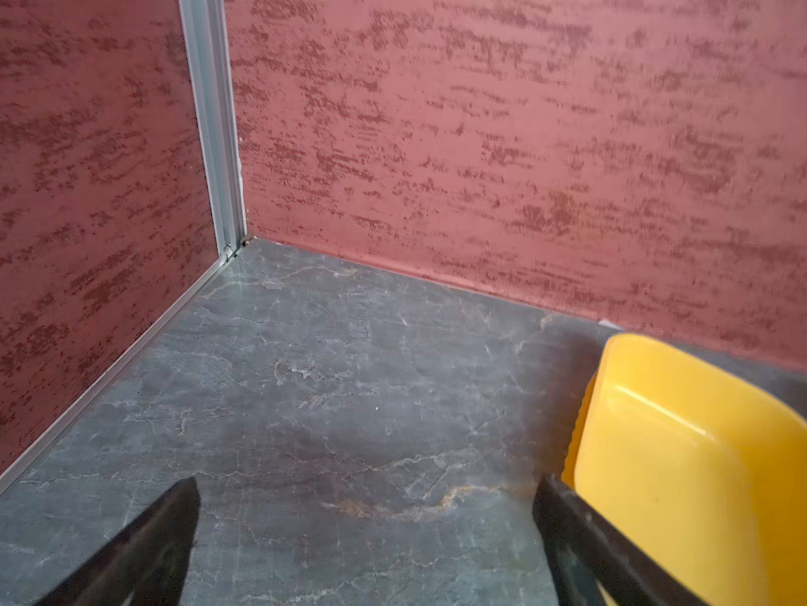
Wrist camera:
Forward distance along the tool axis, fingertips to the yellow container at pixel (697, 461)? Looks like 0.154m.
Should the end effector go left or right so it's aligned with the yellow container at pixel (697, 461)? right
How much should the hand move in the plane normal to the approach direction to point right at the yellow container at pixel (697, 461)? You'd move 0.311m to the right and 0.178m down.
